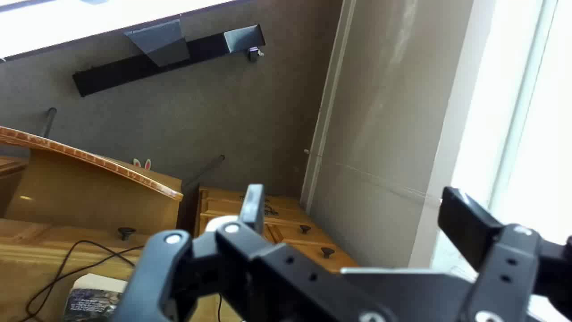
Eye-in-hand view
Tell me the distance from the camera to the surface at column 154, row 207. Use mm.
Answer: About 721 millimeters.
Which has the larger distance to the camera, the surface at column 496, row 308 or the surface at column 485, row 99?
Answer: The surface at column 485, row 99.
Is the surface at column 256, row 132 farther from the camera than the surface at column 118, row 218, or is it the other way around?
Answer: The surface at column 256, row 132.
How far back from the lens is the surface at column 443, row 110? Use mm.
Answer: About 695 millimeters.
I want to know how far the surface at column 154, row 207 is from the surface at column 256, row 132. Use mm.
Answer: About 625 millimeters.
